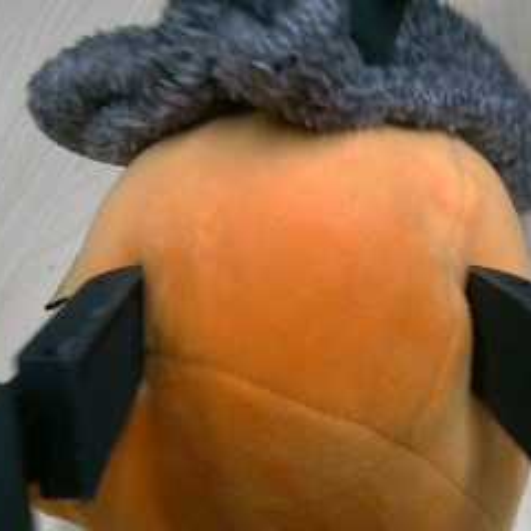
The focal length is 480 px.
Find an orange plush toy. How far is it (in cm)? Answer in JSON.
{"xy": [341, 162], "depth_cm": 9.1}
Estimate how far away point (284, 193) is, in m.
0.082
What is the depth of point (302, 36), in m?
0.092
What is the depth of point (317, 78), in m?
0.094
